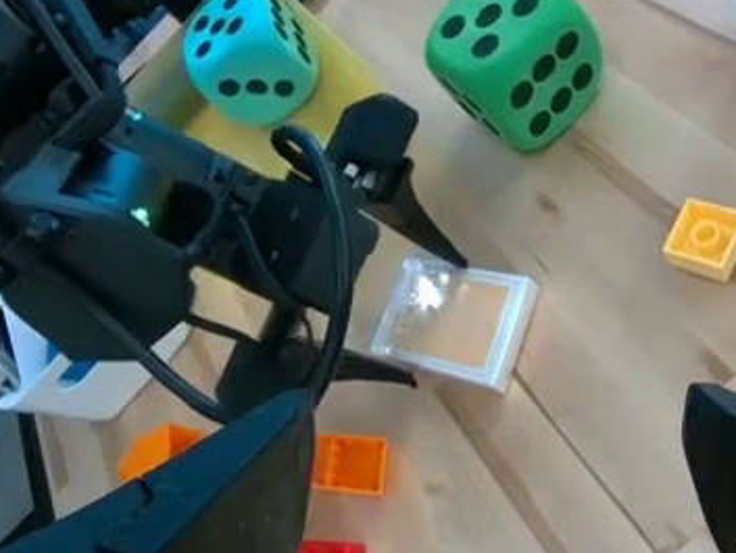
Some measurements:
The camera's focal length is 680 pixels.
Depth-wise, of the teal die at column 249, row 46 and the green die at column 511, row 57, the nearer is the green die.
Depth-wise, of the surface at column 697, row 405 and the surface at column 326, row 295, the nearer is the surface at column 697, row 405.
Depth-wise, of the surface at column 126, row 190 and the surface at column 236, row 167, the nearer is the surface at column 126, row 190.
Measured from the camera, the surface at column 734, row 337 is 31.8 centimetres away.
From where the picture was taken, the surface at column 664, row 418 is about 32.3 centimetres away.
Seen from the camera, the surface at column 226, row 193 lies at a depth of 32.5 centimetres.
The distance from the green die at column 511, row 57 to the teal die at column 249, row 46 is 24.3 centimetres.
